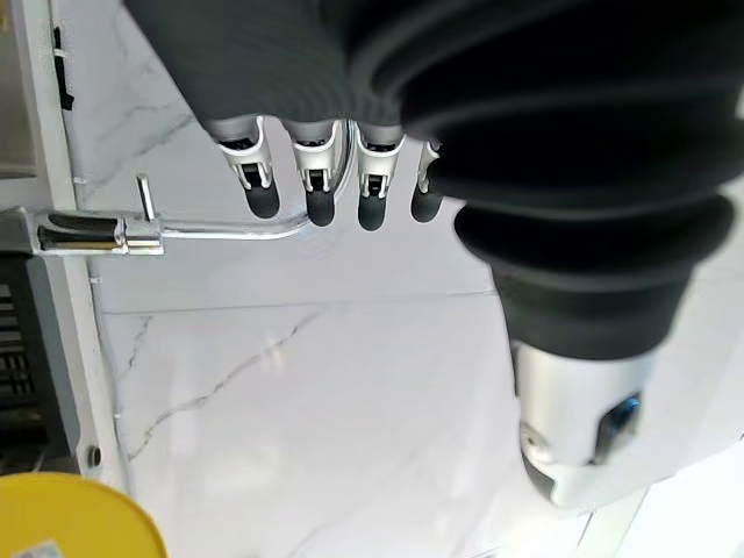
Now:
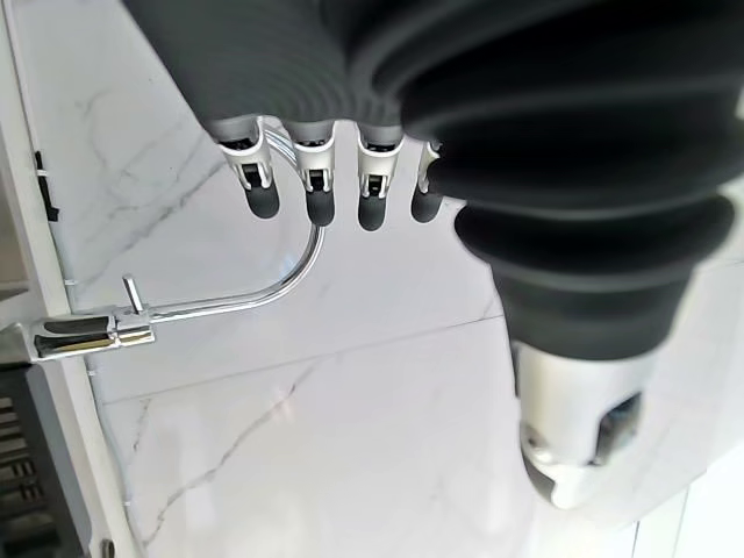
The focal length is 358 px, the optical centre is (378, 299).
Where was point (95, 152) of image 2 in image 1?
[119, 41]
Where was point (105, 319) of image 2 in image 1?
[113, 221]
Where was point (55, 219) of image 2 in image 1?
[69, 107]
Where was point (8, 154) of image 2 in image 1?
[28, 23]
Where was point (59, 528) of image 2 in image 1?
[48, 426]
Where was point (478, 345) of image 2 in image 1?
[483, 318]
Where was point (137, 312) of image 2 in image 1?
[148, 219]
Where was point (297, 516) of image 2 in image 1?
[280, 453]
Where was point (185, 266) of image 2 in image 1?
[200, 184]
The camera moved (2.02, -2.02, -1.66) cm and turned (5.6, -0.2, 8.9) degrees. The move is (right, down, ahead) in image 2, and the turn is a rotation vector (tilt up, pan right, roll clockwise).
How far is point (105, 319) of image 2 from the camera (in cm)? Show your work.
In image 1: (113, 221)
Lens distortion: small
Without the rotation = (113, 221) rotated by (-5.6, 0.2, -8.9) degrees = (112, 298)
Disparity in y = 298 − 319 = -21 px
Pixels from centre = 298 − 299 = -1 px
Depth = (focal length × move down − pixels from centre × move ahead) ÷ disparity = (358 × (-2.02) − (-1) × (-1.66)) ÷ (-21) = (-723.16 − 1.66) ÷ (-21) = -724.82 ÷ (-21) = 34.5 cm
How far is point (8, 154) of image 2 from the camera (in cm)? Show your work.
In image 1: (28, 23)
Lens distortion: too large to triangulate
Estimated depth ≈ 34.2 cm
